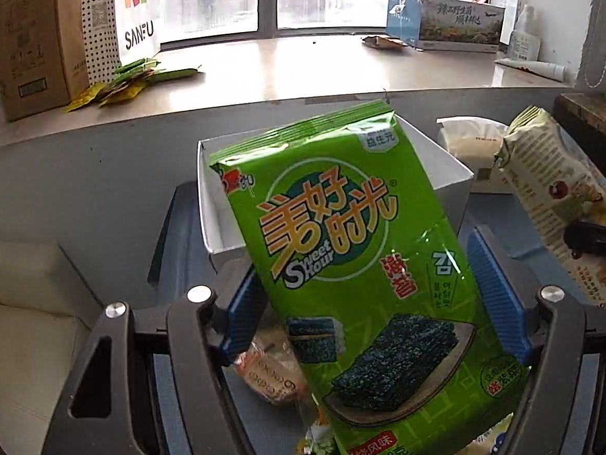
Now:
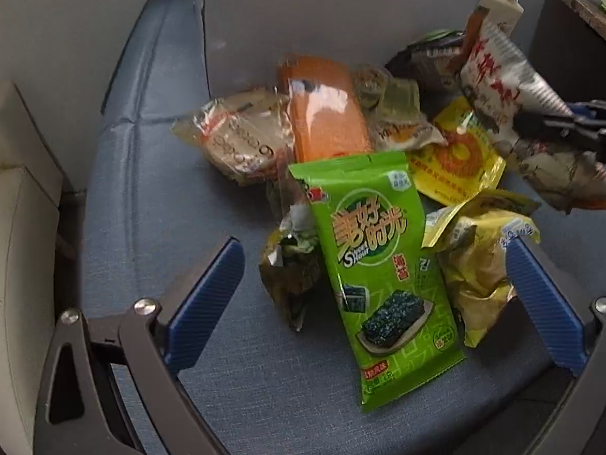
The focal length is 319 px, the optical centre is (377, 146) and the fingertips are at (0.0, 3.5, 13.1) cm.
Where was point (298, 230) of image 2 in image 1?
[317, 442]
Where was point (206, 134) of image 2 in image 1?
[243, 370]
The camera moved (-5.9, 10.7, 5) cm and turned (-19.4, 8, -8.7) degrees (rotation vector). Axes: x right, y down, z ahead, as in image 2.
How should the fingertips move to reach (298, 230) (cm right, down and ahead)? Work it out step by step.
In image 1: (317, 442)
Lens distortion: too large to triangulate
Estimated depth ≈ 17.0 cm
Right of the camera ≈ -4.4 cm
Down from the camera ≈ 4.7 cm
From the fingertips = (right, down, depth) − fingertips = (-4.4, 4.7, 17.0) − (0.0, 3.5, 13.1) = (-4.4, 1.2, 3.9) cm
Is that point where the fingertips would close? no
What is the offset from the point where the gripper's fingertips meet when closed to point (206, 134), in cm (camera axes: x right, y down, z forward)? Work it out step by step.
In image 1: (243, 370)
Lens distortion: too large to triangulate
Estimated depth ≈ 20.0 cm
Right of the camera ≈ -12.0 cm
Down from the camera ≈ -0.8 cm
From the fingertips = (right, down, depth) − fingertips = (-12.0, -0.8, 20.0) − (0.0, 3.5, 13.1) = (-12.0, -4.3, 6.9) cm
Is that point where the fingertips would close? no
